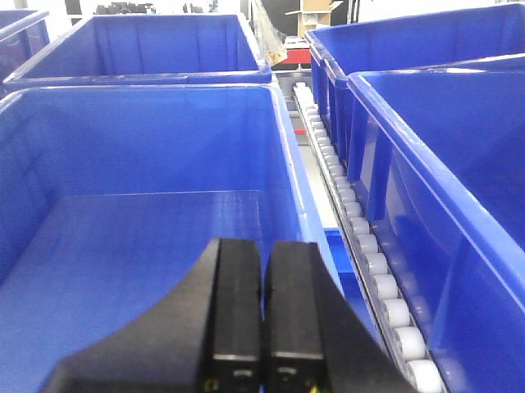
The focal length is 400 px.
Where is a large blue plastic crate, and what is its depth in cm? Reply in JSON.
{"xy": [108, 49], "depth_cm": 93.8}
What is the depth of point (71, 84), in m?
0.53
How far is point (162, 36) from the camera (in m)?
0.94
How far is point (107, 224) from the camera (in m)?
0.53
